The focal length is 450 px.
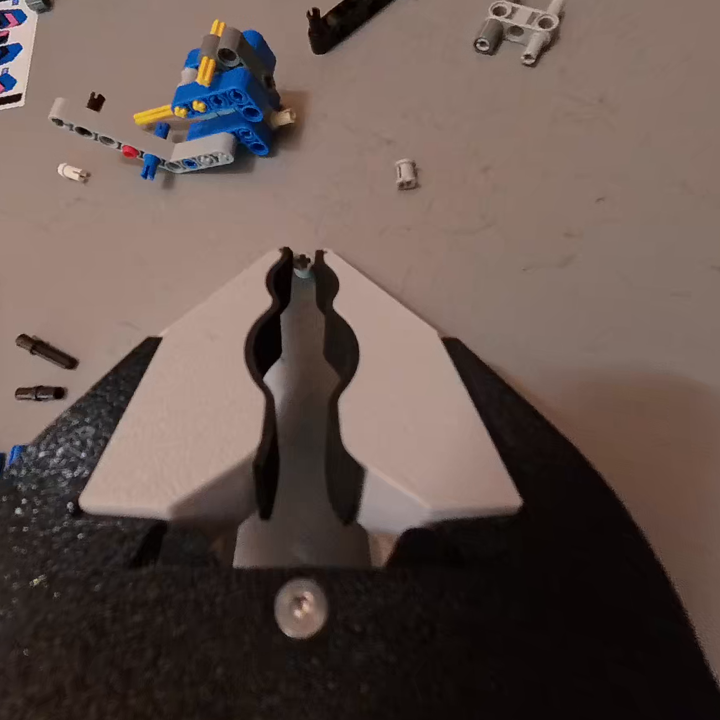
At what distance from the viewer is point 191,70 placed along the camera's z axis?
134 millimetres

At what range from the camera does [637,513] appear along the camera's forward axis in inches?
5.35

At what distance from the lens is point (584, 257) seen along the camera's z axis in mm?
144

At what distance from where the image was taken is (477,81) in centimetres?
15.3

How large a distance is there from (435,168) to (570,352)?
2.88 inches

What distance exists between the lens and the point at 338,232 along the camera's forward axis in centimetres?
15.1

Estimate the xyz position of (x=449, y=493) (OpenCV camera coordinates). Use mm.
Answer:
(12, 19, 72)

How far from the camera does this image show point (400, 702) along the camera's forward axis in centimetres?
4.9

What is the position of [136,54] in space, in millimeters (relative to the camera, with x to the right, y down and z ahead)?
(-97, -133, 166)

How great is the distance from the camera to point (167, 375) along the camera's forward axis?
8.4cm

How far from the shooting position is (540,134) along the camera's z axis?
0.149 metres

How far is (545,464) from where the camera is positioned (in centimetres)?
7.8

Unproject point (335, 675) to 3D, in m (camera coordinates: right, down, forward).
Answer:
(-0.003, 0.031, 0.050)

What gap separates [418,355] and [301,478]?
6.8cm
